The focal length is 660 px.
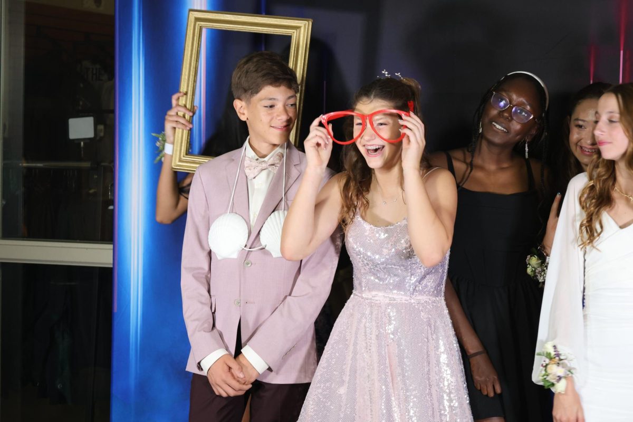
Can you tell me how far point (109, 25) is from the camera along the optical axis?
3914mm

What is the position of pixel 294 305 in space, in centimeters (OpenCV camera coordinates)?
(-8, 36, 255)

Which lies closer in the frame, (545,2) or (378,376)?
(378,376)

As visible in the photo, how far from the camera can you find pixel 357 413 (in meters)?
2.17

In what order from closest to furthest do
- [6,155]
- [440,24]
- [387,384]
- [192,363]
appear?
1. [387,384]
2. [192,363]
3. [440,24]
4. [6,155]

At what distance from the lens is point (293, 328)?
2.54m

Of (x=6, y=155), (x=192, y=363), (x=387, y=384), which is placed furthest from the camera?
(x=6, y=155)

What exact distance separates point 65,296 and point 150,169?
3.82 ft

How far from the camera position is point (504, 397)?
269 cm

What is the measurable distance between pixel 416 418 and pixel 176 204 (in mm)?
1577

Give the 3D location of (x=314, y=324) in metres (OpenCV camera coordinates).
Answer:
(-0.01, 0.51, 3.00)

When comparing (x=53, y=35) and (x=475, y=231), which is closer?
(x=475, y=231)

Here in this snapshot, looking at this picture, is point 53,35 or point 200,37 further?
point 53,35

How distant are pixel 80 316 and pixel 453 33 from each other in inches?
103

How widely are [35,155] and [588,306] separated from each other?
317 centimetres

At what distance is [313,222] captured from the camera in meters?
2.36

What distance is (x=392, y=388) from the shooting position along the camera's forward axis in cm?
216

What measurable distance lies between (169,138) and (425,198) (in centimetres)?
147

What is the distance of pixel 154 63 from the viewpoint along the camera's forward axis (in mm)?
3246

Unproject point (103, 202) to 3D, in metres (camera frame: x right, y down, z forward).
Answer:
(-1.23, -0.05, 3.83)

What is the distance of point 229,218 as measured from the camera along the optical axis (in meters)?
2.62

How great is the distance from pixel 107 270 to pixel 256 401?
1646mm

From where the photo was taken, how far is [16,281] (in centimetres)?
401
